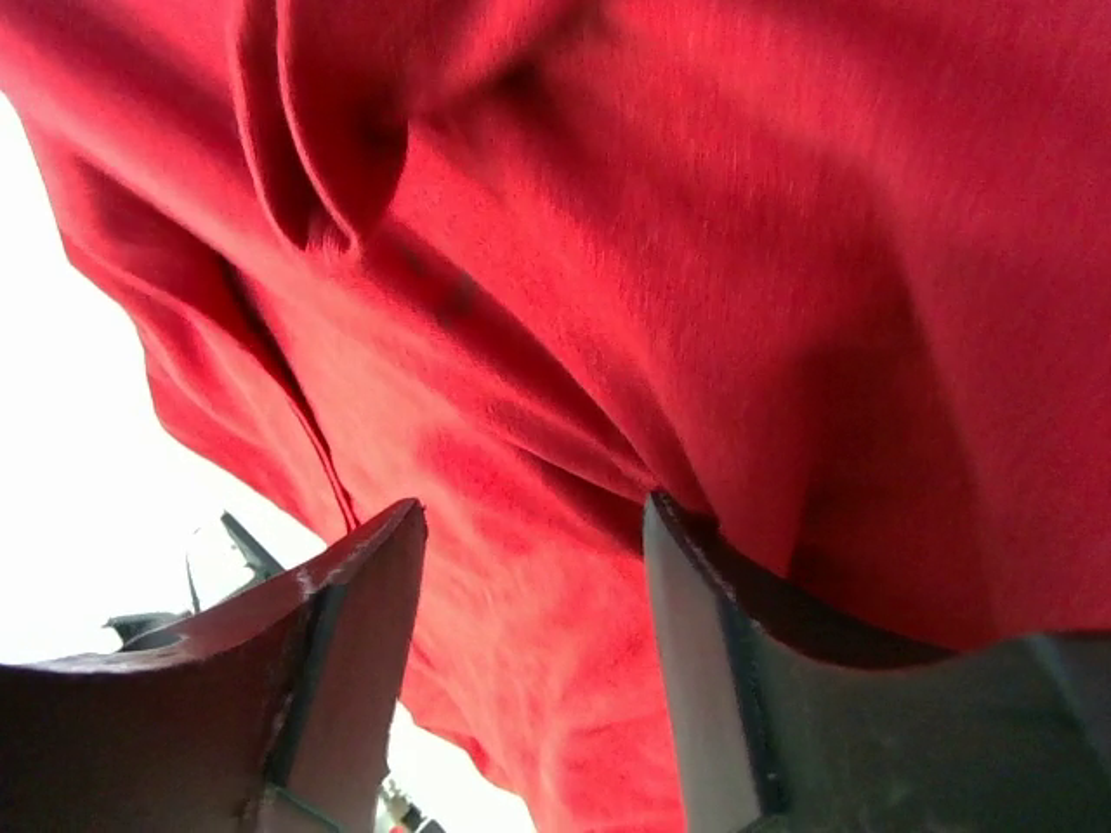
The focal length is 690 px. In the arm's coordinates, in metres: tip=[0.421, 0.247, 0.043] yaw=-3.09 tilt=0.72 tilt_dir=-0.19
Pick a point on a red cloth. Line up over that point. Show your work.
Red cloth: pixel (729, 228)
Spot straight below the gripper: (570, 479)
Offset right in the picture ≈ 0.028 m
Offset up in the picture ≈ 0.068 m
Picture right, in the arm's axes = (cos(yaw), sin(yaw)) = (cos(-3.09), sin(-3.09)) = (-0.999, -0.052)
Picture up, in the arm's axes = (-sin(yaw), cos(yaw)) = (0.052, -0.999)
Move = offset right * picture right + offset up * picture up = 0.028 * (-0.999, -0.052) + 0.068 * (0.052, -0.999) = (-0.024, -0.069) m
Goal = tip + move = (0.421, 0.247) + (-0.024, -0.069) = (0.397, 0.178) m
Distance to move = sqrt((-0.024)^2 + (-0.069)^2) = 0.073 m
Lined up before the move (within 0.02 m)? 0.073 >= 0.02, so no
